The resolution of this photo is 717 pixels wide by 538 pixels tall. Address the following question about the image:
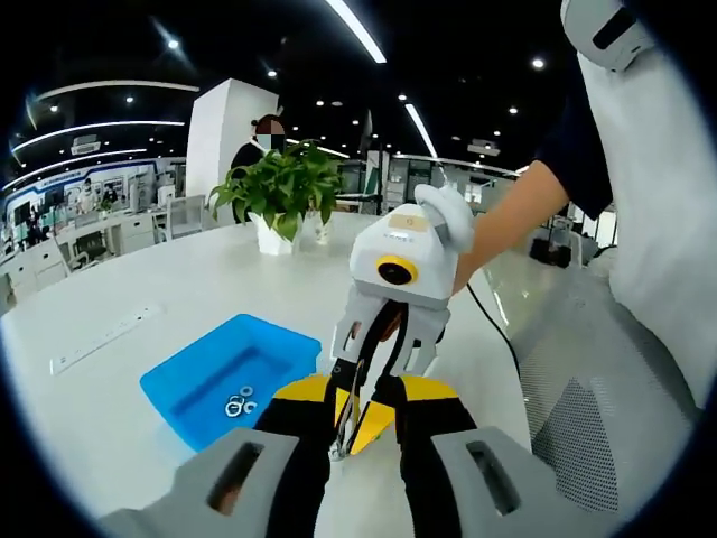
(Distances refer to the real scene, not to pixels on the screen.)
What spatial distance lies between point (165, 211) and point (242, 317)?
271.7 cm

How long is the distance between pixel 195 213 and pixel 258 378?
8.426 ft

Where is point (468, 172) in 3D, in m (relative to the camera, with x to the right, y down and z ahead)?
(2.606, -2.416, 5.070)

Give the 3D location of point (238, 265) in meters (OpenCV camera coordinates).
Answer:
(-0.334, -0.013, 0.570)

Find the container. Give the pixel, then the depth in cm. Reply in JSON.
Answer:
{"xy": [196, 380], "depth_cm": 19.1}

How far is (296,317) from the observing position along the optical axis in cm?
36.8

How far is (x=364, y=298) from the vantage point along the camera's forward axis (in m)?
0.193

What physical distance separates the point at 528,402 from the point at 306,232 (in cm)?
98.2

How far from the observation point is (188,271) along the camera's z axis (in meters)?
0.491

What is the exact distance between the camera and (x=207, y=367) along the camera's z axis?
0.686ft

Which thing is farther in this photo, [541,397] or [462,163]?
[462,163]

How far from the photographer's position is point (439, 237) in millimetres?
150

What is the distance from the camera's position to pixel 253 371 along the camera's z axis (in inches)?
9.44

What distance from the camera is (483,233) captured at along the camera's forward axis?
22.6 centimetres

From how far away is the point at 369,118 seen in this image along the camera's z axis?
1634mm

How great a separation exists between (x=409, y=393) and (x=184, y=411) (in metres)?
0.233

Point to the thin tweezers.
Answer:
(347, 421)

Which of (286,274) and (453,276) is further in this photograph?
(286,274)

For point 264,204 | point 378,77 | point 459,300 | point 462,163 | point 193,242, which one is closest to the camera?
point 459,300
